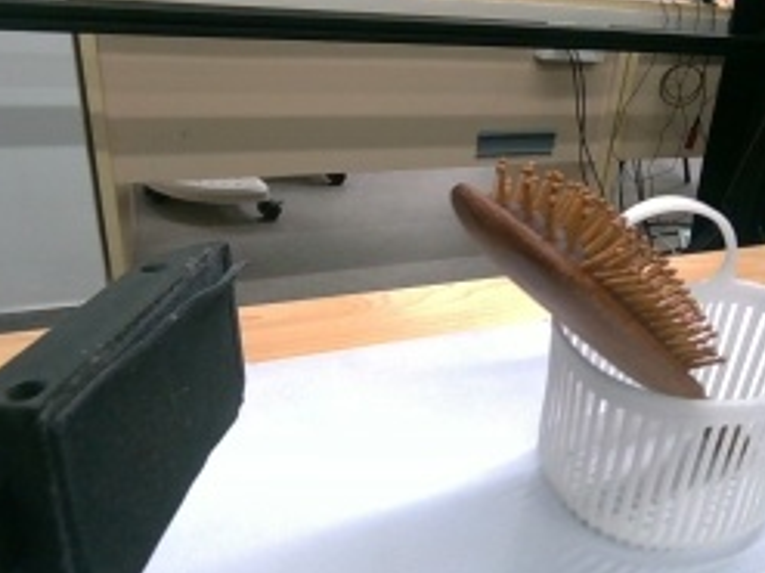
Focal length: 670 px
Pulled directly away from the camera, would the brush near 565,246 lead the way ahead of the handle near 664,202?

no

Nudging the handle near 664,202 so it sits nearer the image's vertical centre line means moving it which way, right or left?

left

